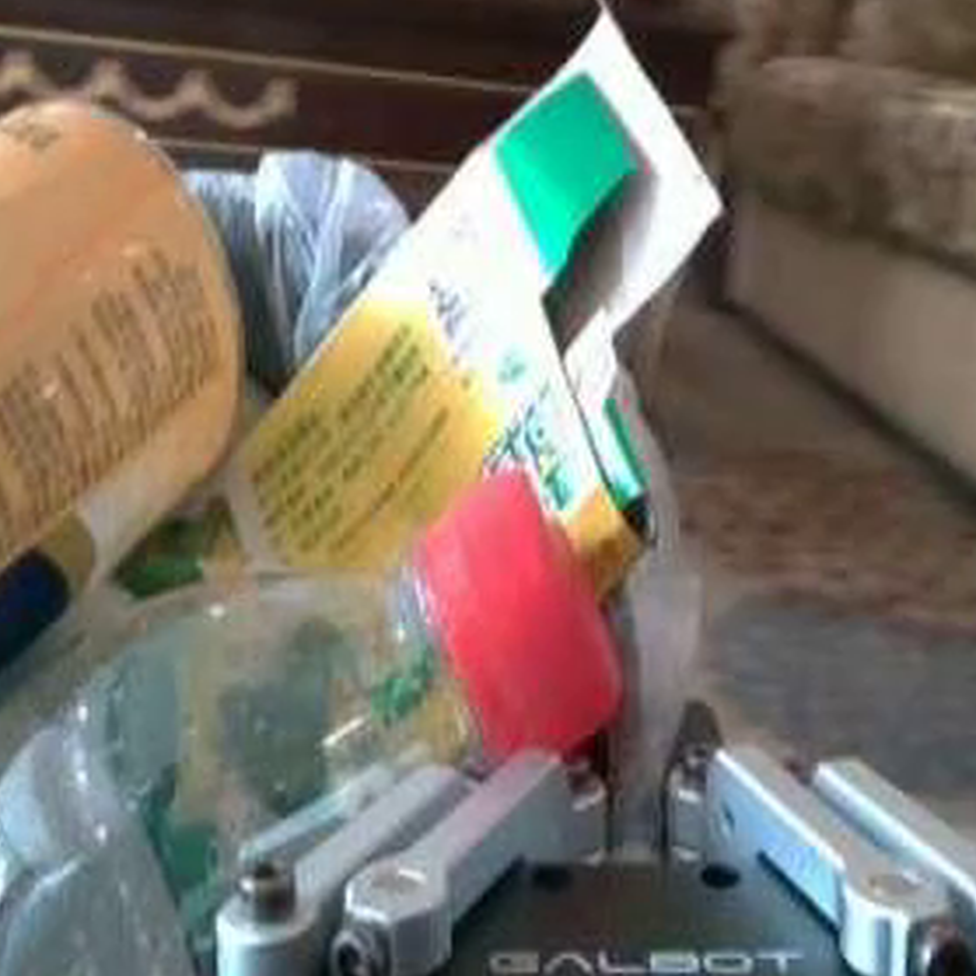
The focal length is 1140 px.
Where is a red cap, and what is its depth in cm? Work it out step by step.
Location: (512, 596)
Edge pixels: (447, 646), (589, 588)
Span in pixels = √((589 − 447)² + (646 − 588)²) = 153 px
Actual span ≈ 2.1 cm
Depth = focal length × actual span / span in pixels = 1140 × 2.1 / 153 = 15.6 cm
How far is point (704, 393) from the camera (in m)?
2.10
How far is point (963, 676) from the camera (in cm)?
127.9
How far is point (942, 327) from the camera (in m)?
1.78
